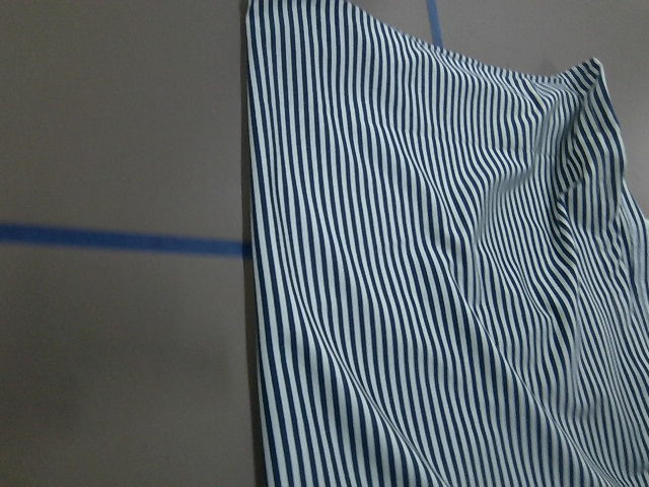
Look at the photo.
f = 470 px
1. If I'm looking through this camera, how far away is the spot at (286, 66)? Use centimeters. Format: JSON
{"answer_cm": 30.3}
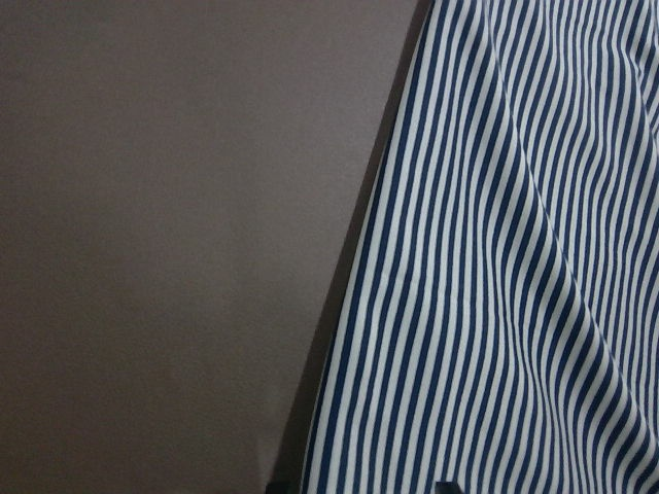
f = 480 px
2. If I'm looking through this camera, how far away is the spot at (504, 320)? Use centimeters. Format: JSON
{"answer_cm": 20.5}
